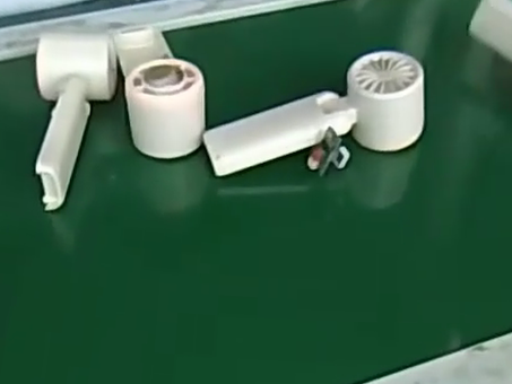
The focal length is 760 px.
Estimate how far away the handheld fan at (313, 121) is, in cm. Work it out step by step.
Endpoints: (207, 155), (423, 90)
Actual size ≈ 16.4 cm
Size in the image = sqrt((423 - 207)^2 + (155 - 90)^2) = 226 px
Depth = focal length * actual size / size in the image = 760 * 16.4 / 226 = 55.2 cm
